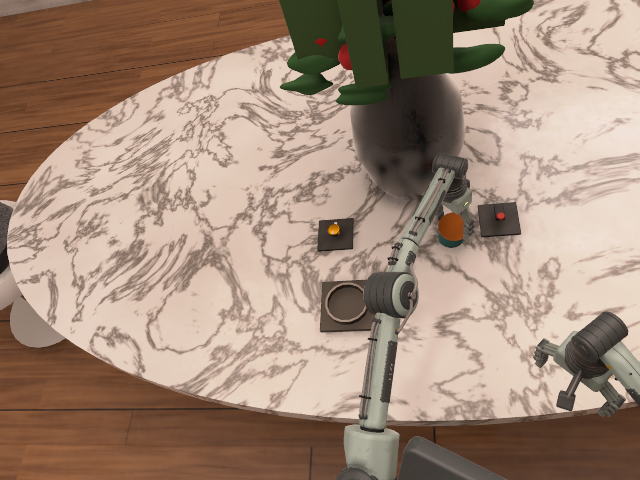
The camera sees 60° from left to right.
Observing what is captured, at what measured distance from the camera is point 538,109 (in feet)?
5.34

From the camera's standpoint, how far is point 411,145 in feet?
4.34

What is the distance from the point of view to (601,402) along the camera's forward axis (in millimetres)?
1185

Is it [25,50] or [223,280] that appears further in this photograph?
[25,50]

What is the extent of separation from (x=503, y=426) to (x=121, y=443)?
1455 millimetres

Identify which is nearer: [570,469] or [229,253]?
[229,253]

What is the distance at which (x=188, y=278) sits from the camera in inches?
62.32

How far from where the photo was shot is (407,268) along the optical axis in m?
1.05

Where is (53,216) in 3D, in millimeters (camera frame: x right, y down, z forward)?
(-882, -78, 1829)

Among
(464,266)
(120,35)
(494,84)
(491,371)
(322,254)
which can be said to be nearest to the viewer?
(491,371)

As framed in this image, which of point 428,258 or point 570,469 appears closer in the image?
point 428,258

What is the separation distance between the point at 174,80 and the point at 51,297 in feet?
2.98

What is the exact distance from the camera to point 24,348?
2.52 metres

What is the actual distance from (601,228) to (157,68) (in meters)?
2.82

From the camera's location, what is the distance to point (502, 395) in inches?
48.64

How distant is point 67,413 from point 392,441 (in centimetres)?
182.5

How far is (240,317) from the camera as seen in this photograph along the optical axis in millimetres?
1481

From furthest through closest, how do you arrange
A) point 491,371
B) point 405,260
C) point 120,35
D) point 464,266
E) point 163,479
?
1. point 120,35
2. point 163,479
3. point 464,266
4. point 491,371
5. point 405,260

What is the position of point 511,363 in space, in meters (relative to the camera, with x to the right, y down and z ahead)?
(0.439, 0.283, 1.267)

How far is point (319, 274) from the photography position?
4.913ft

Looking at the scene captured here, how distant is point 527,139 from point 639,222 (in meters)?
0.38

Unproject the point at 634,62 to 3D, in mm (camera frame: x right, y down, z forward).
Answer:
(936, -528, 1643)

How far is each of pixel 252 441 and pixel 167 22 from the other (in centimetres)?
277.5
